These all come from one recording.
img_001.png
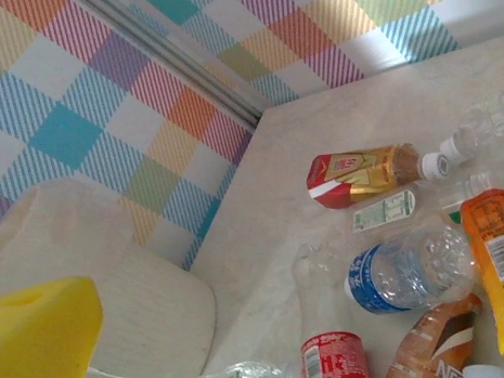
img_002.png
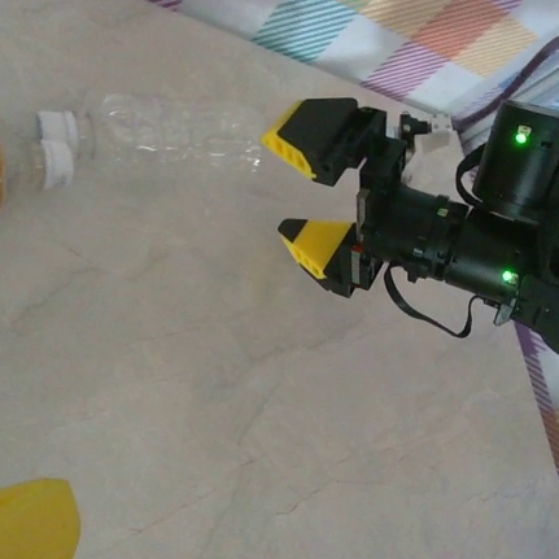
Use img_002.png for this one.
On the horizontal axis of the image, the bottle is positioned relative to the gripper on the left.
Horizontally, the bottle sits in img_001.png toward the right.
